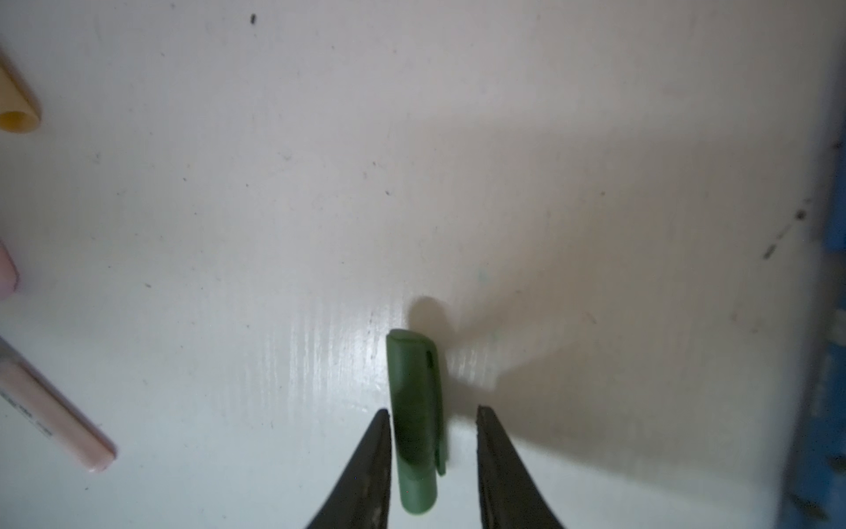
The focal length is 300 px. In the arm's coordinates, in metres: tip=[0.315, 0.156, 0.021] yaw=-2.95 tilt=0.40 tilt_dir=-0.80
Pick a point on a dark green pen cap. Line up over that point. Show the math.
Dark green pen cap: pixel (414, 412)
Spot straight below the gripper: (433, 416)
Error right in the picture ~ -0.007 m
Error up in the picture ~ 0.001 m
Picture right, in the arm's axes = (cos(yaw), sin(yaw)) = (cos(-2.95), sin(-2.95)) = (-0.982, -0.190)
Picture up, in the arm's axes = (-sin(yaw), cos(yaw)) = (0.190, -0.982)
Move = error right * picture right + error up * picture up = -0.007 * (-0.982, -0.190) + 0.001 * (0.190, -0.982) = (0.007, 0.000) m
Goal = tip + move = (0.315, 0.156) + (0.007, 0.000) = (0.322, 0.156) m
Distance to move = sqrt(0.007**2 + 0.000**2) = 0.007 m
Already lined up (within 0.02 m)? 0.007 < 0.02, so yes
